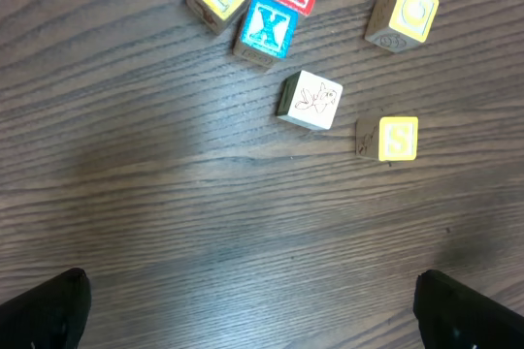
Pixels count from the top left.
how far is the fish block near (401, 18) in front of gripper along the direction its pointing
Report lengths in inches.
6.3 inches

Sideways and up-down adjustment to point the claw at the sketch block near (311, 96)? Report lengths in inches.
1.6 inches to the right, 1.1 inches up

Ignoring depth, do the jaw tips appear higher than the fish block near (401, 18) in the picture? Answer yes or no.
no

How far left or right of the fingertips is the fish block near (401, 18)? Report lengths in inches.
4.0 inches to the right

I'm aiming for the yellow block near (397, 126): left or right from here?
right

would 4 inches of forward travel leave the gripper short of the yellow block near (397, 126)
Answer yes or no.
yes

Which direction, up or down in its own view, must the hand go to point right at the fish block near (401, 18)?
up

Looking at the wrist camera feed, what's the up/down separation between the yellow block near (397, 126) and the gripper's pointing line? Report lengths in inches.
0.3 inches up

